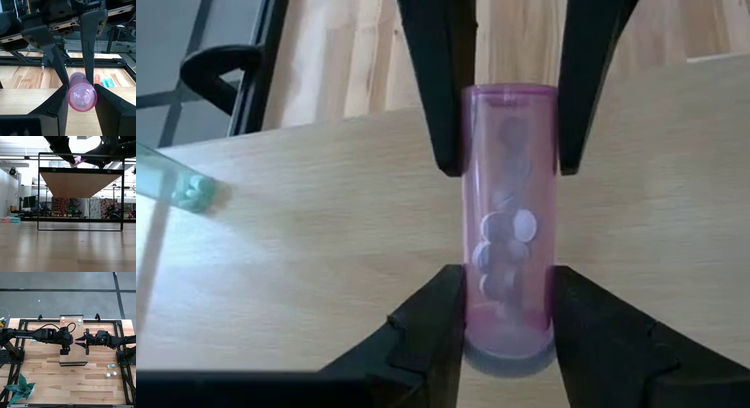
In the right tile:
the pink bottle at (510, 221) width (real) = 2.1 centimetres
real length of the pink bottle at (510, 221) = 6.5 centimetres
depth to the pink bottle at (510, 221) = 9.8 centimetres
